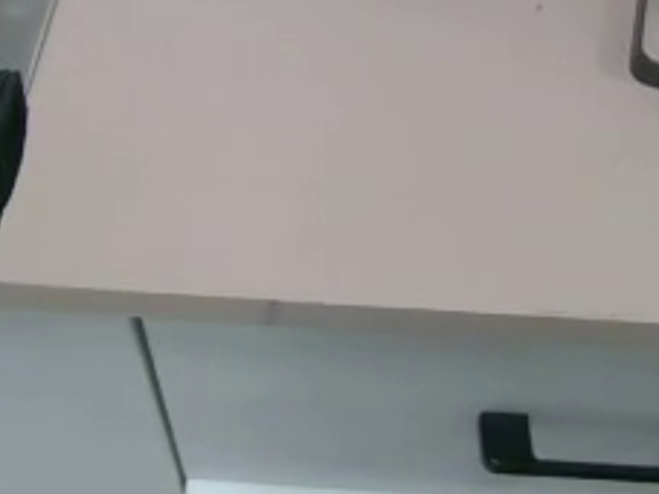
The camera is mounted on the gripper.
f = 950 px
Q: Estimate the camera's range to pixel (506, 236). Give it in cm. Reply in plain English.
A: I'd say 28.5 cm.
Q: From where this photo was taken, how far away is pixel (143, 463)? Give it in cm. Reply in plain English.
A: I'd say 45.2 cm.
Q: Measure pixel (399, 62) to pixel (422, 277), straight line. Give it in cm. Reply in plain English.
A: About 8.5 cm, straight-line.
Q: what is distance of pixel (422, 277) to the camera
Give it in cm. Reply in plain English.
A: Around 27.7 cm.
